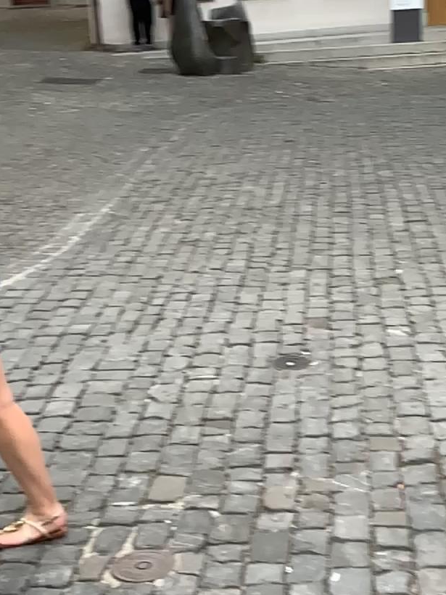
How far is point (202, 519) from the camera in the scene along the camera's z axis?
3666 millimetres

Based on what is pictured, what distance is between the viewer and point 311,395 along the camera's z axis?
15.2 feet

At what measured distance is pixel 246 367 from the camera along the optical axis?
196 inches

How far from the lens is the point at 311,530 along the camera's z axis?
3.55 meters
